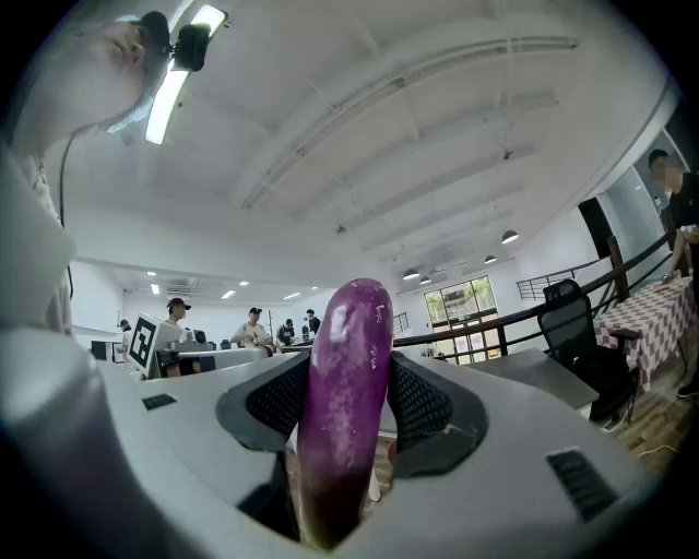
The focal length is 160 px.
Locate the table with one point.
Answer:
(525, 371)

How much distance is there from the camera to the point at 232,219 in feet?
7.289

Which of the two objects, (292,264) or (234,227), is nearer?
(234,227)

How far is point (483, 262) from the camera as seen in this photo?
6085 millimetres

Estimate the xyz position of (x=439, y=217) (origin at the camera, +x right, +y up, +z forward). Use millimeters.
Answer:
(2553, 1556, 4306)

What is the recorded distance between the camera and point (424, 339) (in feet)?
4.408

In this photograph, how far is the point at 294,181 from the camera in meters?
2.468

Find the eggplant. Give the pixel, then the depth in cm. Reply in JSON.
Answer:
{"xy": [343, 404], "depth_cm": 6.8}

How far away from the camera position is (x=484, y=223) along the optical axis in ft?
14.711

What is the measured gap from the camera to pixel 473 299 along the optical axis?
6438mm

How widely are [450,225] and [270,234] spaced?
16.951 feet

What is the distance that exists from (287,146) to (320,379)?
2436mm

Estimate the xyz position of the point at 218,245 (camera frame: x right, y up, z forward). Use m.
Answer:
(-1.922, 0.382, 1.987)

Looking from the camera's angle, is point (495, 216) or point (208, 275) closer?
point (208, 275)

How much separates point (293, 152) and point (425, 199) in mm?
3181

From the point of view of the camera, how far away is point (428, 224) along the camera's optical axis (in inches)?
175.78

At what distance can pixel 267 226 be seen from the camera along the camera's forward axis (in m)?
2.759

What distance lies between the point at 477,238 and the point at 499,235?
0.934 m

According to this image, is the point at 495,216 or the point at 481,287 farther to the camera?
the point at 481,287
